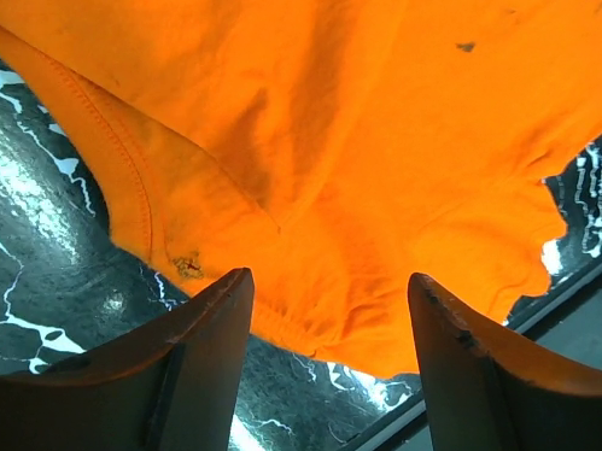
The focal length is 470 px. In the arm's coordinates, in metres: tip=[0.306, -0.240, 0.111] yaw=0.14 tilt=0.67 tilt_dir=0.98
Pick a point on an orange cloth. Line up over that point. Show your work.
Orange cloth: at (332, 109)
Where the gripper would land: (247, 199)
Gap right in the picture ≈ 0.039 m
Gap up in the picture ≈ 0.040 m
Picture right, in the arm's axes = (cos(yaw), sin(yaw)) = (cos(0.14), sin(0.14)) = (0.990, 0.140)
Picture up, in the arm's axes = (-sin(yaw), cos(yaw)) = (-0.140, 0.990)
Move = gap right * picture right + gap up * picture up = 0.039 * (0.990, 0.140) + 0.040 * (-0.140, 0.990) = (0.033, 0.045) m
Goal = tip + move = (0.306, -0.240) + (0.033, 0.045) = (0.339, -0.195) m
Length of the move = sqrt(0.033^2 + 0.045^2) = 0.056 m
Lined up before the move (within 0.02 m)? 0.056 >= 0.02, so no
